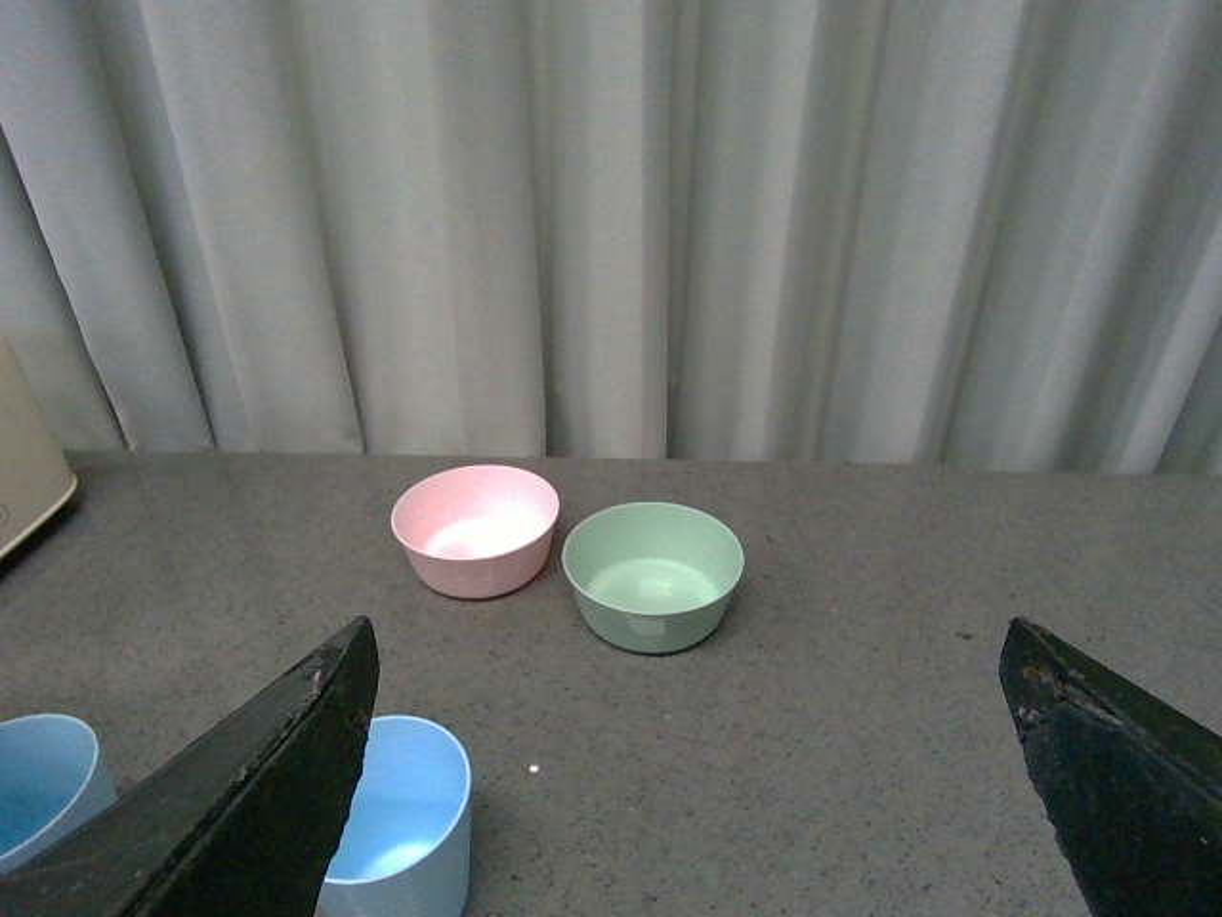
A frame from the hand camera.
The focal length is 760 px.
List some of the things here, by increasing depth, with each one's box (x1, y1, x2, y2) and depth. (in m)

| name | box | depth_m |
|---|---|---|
| blue cup | [0, 714, 116, 875] | 0.347 |
| blue cup | [319, 716, 472, 917] | 0.366 |
| green bowl | [563, 502, 745, 653] | 0.558 |
| beige object | [0, 336, 76, 558] | 0.601 |
| pink bowl | [391, 464, 559, 598] | 0.610 |
| gray curtain | [0, 0, 1222, 472] | 0.610 |

